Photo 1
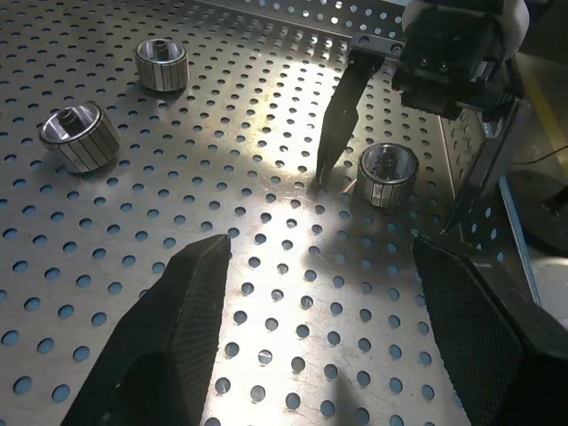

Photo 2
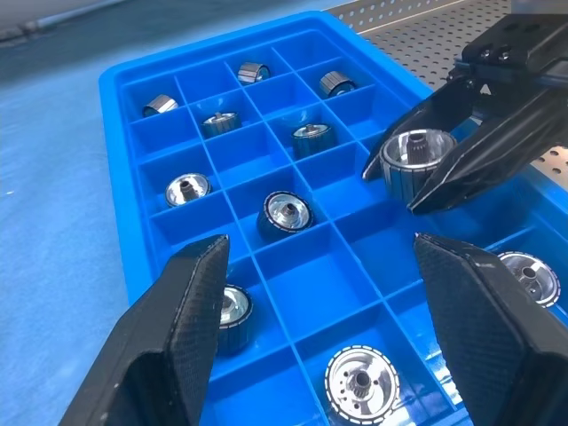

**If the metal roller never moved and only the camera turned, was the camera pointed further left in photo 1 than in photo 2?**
no

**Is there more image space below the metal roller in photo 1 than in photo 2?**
yes

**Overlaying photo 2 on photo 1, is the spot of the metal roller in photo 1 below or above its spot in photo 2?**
above

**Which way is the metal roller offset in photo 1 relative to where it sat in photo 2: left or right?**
left

